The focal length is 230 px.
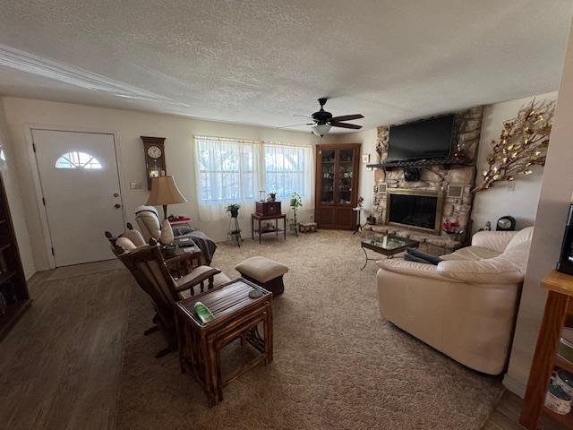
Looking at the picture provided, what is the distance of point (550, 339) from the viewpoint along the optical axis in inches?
47.8

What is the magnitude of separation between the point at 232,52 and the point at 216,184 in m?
2.95

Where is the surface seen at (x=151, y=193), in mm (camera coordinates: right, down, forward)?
(-1627, -265, 2826)

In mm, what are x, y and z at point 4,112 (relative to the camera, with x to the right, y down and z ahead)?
(-3669, -1336, 3051)

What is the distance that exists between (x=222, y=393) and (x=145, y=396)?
0.51 metres

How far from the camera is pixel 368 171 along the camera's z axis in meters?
5.59

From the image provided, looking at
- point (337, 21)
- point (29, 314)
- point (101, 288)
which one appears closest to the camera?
point (337, 21)

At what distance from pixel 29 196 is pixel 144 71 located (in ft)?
8.72

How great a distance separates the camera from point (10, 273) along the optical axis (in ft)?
7.96

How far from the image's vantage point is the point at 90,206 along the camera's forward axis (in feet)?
12.0

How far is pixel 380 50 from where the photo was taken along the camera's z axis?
1.97m

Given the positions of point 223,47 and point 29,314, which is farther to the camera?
point 29,314

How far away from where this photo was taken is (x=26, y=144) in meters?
3.19

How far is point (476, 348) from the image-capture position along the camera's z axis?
5.28 feet

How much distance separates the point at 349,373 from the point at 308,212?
4570mm

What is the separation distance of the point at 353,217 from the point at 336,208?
465 mm

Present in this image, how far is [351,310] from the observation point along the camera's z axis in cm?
245

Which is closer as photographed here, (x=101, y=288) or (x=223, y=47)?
(x=223, y=47)

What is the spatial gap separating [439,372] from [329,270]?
1.83 metres

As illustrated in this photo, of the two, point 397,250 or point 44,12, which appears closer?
point 44,12

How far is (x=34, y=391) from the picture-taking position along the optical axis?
1562mm

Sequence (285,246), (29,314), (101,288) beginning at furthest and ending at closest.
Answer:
(285,246)
(101,288)
(29,314)

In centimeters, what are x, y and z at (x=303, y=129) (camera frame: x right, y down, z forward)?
(38, -197, 540)
